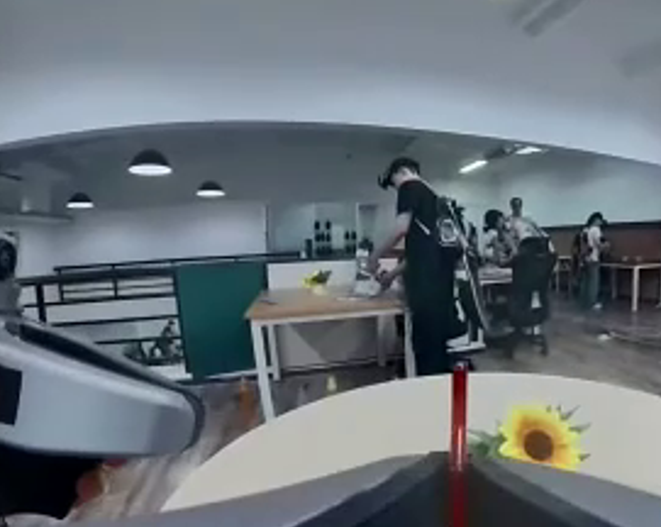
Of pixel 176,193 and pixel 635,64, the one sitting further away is pixel 176,193.
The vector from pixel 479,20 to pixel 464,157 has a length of 2.12m.
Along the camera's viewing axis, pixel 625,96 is 3.08m out.
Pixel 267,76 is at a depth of 2.84m.
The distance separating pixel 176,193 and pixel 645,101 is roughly 5.79m.
